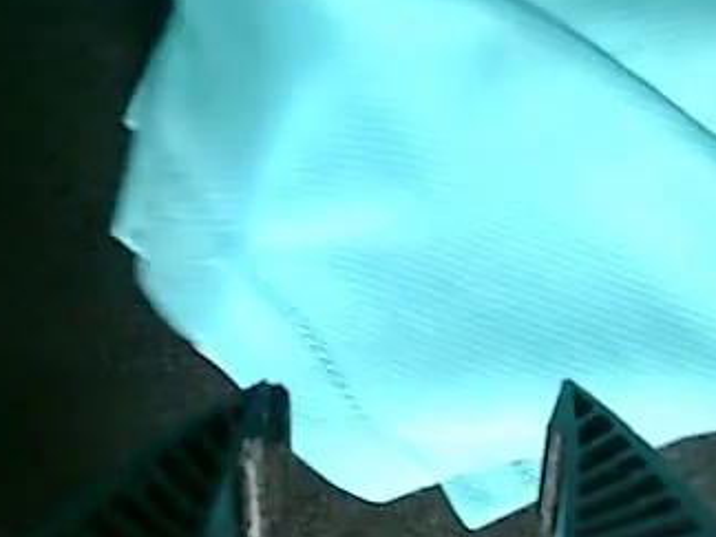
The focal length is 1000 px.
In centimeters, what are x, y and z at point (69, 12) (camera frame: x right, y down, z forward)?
(-5.0, -4.4, 17.1)

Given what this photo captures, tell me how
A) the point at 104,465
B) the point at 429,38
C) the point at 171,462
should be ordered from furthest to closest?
the point at 104,465, the point at 429,38, the point at 171,462

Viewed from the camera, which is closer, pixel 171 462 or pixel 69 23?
pixel 171 462

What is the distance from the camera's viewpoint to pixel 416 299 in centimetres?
19.2

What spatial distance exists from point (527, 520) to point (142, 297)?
0.098 meters

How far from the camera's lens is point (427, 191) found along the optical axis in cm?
18.2

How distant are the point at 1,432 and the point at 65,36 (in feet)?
0.308

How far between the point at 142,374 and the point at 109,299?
0.019m

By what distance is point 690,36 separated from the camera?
0.167 m

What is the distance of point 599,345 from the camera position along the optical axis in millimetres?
194

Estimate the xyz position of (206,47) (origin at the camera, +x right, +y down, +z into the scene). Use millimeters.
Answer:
(-26, -38, 171)

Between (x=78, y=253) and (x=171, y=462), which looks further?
(x=78, y=253)

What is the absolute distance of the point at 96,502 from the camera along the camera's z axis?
4.11 inches

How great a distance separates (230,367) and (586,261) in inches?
2.87

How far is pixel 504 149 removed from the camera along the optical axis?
0.178 m

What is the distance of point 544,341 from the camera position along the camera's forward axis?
0.637 ft

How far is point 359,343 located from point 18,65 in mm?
82

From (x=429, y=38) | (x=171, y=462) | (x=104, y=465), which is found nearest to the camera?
(x=171, y=462)

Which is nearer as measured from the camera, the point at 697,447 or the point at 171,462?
the point at 171,462

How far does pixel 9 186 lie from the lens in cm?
18.9

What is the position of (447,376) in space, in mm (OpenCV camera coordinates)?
(18, 21, 199)

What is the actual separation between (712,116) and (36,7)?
11.7cm

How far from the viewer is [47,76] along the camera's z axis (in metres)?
0.178
